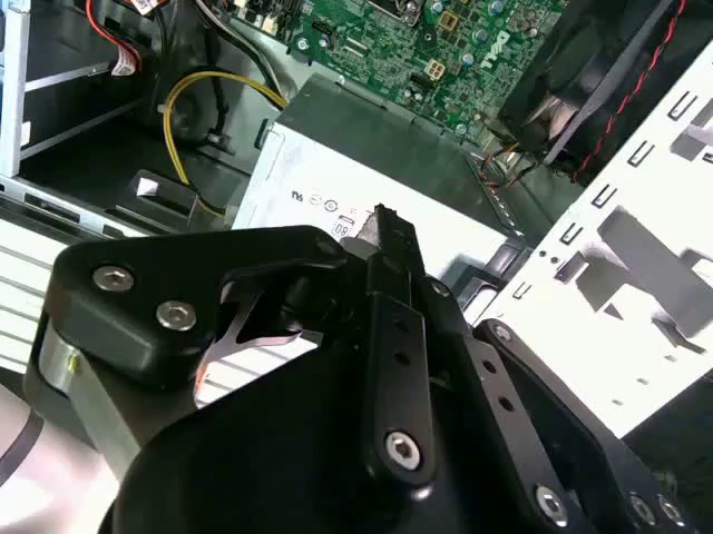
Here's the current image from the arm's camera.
depth from camera for pixel (354, 99)
No need to be exact. Don't use digits.
Answer:
Three hundred twenty-one millimetres.
Taking depth into account, what's the distance between pixel (262, 55) and pixel (329, 184)? No need to be exact. Don't use digits.
Answer:
One hundred fifty-six millimetres.
Would you say pixel (41, 86) lies more than 90 millimetres from where the camera is? Return a boolean.
Answer:
True
